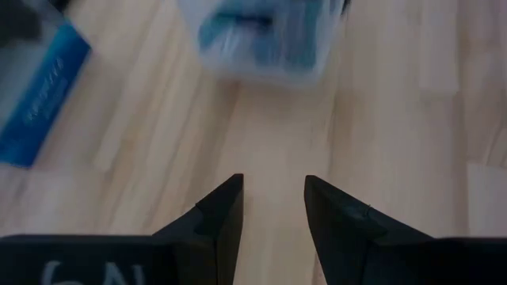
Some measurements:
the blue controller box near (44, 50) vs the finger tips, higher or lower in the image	higher
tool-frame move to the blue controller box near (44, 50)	left by 242mm; up by 58mm; forward by 200mm
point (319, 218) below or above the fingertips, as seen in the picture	below
